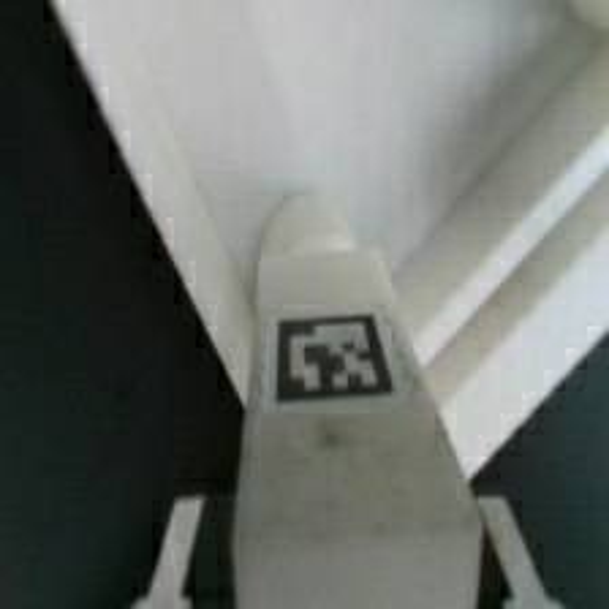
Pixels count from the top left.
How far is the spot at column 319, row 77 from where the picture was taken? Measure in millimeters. 136 millimeters
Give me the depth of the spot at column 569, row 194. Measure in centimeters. 13.1 centimeters
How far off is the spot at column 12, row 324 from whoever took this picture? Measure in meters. 0.137 meters
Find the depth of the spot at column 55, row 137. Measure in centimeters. 12.7 centimeters
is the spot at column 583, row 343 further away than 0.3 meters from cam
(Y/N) N
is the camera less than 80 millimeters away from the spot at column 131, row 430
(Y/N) N
